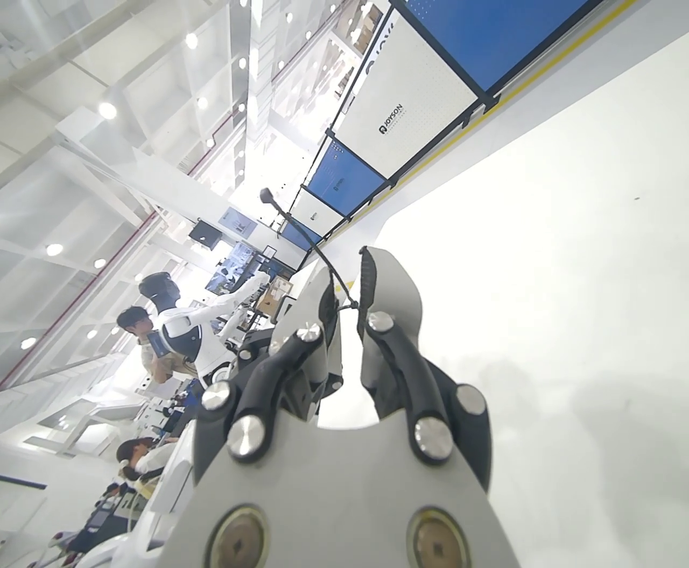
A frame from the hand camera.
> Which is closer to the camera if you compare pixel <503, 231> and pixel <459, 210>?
Looks like pixel <503, 231>.
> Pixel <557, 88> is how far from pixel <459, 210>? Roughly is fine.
Close to 1687mm.
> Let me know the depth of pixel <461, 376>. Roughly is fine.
Roughly 267mm.
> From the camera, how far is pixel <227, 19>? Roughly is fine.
Pixel <227, 19> sits about 3365mm away.
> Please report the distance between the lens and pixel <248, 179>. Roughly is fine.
Approximately 5114mm.
